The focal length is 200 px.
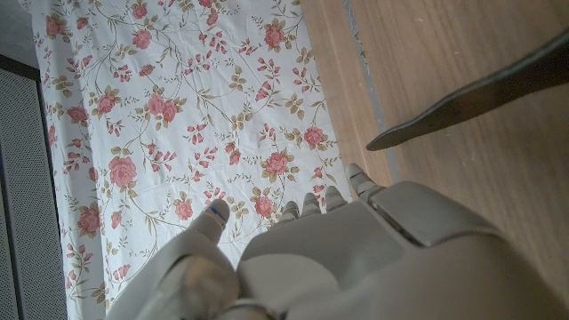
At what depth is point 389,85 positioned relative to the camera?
210 mm

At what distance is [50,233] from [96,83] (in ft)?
1.469

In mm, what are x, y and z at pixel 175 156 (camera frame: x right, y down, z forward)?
(-298, -23, 565)

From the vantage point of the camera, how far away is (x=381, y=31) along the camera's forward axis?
0.660ft

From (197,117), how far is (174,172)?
0.512 ft

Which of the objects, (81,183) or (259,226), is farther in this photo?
(81,183)

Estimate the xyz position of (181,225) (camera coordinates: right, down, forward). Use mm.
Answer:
(-269, 152, 542)

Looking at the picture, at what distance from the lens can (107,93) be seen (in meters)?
0.607

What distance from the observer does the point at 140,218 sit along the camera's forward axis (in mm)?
553

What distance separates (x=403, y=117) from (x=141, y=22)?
2.615 feet

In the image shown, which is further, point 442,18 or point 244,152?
point 244,152

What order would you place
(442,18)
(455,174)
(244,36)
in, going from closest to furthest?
(442,18) → (455,174) → (244,36)

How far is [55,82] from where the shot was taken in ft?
2.030

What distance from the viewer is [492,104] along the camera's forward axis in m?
0.103

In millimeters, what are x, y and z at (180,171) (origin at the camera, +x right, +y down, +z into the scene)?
(-283, 16, 559)

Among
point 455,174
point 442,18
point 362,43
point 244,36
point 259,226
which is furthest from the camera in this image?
point 244,36

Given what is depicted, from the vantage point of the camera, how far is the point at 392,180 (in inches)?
10.24

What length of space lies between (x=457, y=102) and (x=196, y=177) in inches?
21.97

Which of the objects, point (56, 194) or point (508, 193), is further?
point (56, 194)

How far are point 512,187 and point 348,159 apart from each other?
1.094ft

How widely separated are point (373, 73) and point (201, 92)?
1.612 feet

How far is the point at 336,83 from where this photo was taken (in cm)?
39.2

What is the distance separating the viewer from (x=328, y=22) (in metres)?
0.353
